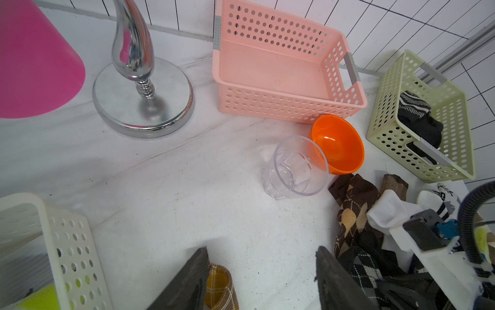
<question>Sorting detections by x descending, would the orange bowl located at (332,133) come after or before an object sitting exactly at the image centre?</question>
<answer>before</answer>
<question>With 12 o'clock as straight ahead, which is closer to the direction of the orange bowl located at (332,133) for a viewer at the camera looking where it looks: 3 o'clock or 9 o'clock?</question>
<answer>3 o'clock</answer>
